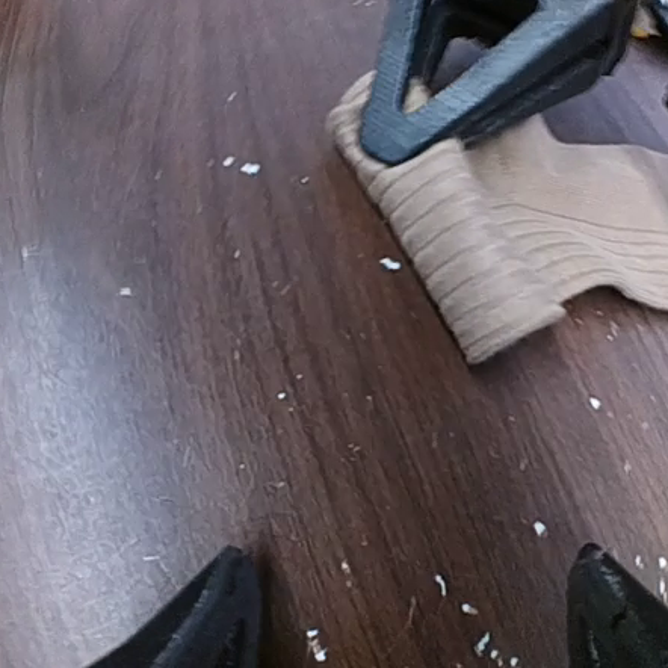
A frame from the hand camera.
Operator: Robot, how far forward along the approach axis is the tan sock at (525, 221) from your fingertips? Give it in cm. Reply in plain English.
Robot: The along-axis distance from the fingertips to the tan sock at (525, 221) works out to 9.7 cm.
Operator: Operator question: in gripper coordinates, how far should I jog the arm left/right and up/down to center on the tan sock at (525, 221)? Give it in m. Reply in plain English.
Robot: Aligning the claw with the tan sock at (525, 221) in gripper coordinates takes 0.038 m right and 0.046 m up.
